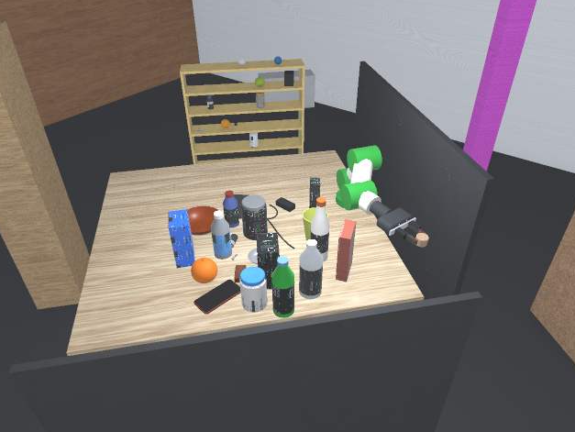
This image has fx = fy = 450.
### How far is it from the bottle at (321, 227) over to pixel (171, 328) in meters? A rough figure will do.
That's roughly 0.5 m.

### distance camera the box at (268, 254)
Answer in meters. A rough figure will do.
Roughly 1.3 m.

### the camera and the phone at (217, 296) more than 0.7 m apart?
yes

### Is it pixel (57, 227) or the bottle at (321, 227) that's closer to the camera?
The bottle at (321, 227) is nearer.

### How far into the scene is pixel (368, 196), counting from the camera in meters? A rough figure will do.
I'd estimate 1.4 m.

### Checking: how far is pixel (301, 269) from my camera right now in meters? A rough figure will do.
I'd say 1.3 m.

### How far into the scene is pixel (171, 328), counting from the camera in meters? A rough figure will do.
I'd say 1.3 m.

